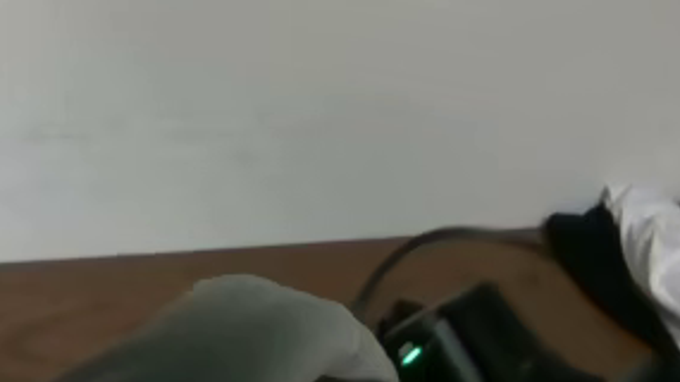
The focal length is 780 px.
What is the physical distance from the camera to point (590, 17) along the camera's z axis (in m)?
0.799

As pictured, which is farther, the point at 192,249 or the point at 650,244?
the point at 650,244

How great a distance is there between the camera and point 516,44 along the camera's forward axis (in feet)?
2.565

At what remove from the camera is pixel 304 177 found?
0.785 m

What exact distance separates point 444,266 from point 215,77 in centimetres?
34.0

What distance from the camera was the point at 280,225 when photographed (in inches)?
31.99

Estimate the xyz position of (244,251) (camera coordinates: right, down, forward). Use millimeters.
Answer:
(-100, 62, 807)

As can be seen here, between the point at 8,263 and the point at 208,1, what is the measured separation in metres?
0.318

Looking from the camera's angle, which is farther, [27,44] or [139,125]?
[139,125]

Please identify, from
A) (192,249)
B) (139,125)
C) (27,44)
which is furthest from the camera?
(192,249)

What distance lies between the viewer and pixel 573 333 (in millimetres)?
834

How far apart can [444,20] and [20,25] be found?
0.382 m

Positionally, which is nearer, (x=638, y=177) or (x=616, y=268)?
(x=616, y=268)

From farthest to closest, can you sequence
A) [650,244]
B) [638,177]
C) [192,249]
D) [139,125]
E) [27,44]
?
1. [638,177]
2. [650,244]
3. [192,249]
4. [139,125]
5. [27,44]

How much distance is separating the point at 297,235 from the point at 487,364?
0.426m

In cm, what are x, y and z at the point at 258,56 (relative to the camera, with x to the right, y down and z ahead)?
(-7.2, -11.9, 67.7)

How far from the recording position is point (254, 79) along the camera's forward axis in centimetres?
68.9

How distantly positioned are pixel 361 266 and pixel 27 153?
0.365 m

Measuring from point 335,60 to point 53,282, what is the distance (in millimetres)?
333

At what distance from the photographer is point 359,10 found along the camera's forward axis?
688 millimetres

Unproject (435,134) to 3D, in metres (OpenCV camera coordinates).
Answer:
(0.093, -0.059, 0.816)

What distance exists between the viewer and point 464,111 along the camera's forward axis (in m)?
0.809

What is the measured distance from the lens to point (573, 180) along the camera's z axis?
37.01 inches
